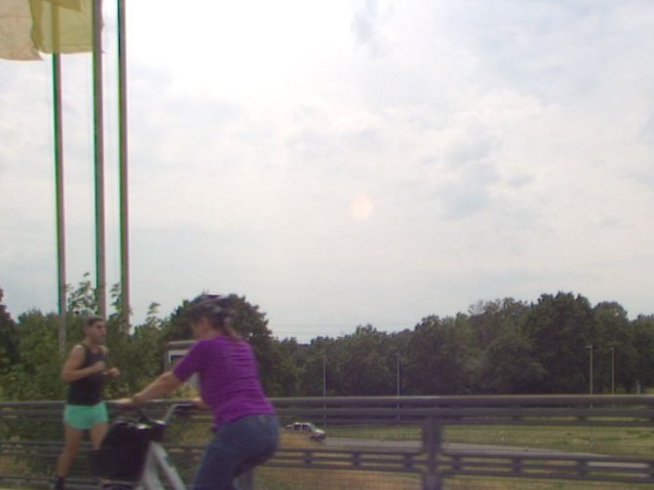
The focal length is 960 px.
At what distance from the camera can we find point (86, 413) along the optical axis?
9.86 metres

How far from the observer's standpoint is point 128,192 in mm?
35005

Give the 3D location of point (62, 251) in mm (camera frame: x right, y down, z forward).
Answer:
(-9905, 372, 36917)

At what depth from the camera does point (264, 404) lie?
4936 millimetres

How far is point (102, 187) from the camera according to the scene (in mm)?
31406

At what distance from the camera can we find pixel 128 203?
35.0 m

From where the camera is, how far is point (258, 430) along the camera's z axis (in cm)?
486

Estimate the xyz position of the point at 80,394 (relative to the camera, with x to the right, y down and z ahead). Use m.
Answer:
(-2.53, 1.47, 9.83)

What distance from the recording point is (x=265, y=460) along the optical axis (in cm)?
481

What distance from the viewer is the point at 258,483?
489 centimetres

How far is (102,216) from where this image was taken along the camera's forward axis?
103 ft

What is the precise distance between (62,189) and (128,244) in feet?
13.7

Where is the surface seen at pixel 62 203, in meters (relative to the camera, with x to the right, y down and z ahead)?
(-9.86, -1.36, 37.09)
